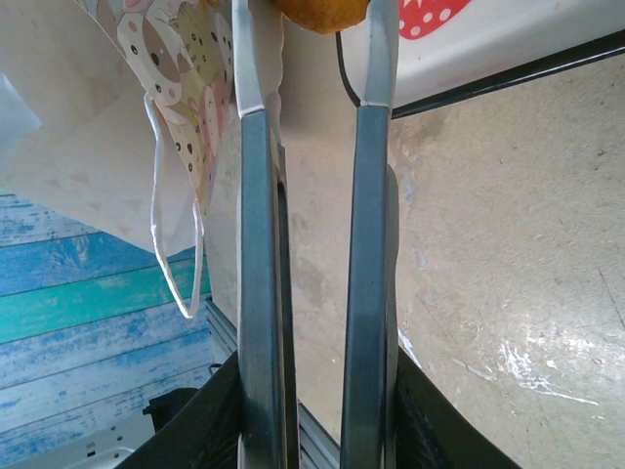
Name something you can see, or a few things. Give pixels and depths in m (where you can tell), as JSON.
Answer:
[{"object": "orange fake bread", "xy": [317, 12]}, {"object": "strawberry-print tray", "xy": [508, 39], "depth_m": 0.153}]

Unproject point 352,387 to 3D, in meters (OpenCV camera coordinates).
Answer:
(0.008, 0.030, 0.075)

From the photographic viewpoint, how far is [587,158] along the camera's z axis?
13.9 cm

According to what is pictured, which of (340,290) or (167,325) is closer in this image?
(340,290)

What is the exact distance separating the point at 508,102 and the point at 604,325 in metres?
0.096

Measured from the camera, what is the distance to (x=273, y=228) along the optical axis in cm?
8.2

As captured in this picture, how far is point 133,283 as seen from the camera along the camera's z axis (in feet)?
2.367

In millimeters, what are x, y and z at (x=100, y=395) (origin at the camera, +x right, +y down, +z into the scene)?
(-406, 311, 724)

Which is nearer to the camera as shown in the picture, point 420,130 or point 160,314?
point 420,130

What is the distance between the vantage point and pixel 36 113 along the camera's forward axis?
27.5cm

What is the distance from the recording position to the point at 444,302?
21.3 centimetres

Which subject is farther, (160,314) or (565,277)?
(160,314)

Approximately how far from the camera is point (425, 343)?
233 mm

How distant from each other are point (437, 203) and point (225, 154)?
36.7 cm

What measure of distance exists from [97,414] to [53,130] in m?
0.653

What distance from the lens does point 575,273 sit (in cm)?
14.9

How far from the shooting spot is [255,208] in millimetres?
83

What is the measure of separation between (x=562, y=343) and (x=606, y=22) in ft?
0.394
